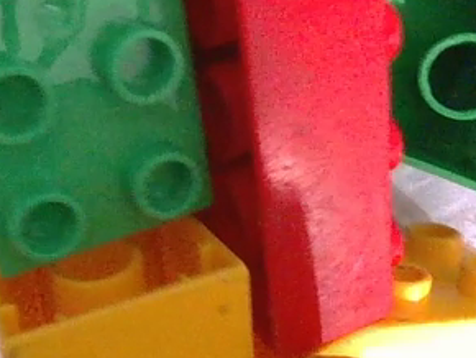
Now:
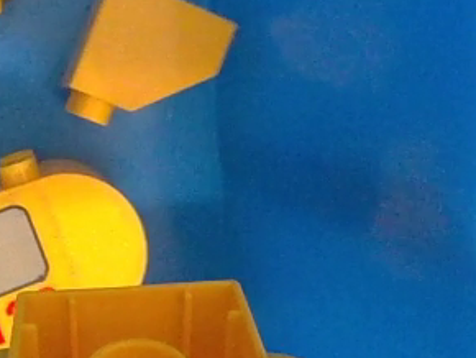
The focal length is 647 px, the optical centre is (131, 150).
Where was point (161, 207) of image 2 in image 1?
out of view
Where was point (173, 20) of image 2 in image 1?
out of view
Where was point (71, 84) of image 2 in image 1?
out of view
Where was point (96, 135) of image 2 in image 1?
out of view
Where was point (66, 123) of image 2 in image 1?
out of view
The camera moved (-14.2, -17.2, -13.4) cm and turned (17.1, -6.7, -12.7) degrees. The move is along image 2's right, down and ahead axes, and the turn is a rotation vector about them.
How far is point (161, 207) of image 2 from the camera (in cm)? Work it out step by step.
In image 1: out of view, so can't triangulate
Depth ≈ 18.7 cm
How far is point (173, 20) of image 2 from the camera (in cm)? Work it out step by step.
In image 1: out of view, so can't triangulate
Depth ≈ 15.2 cm
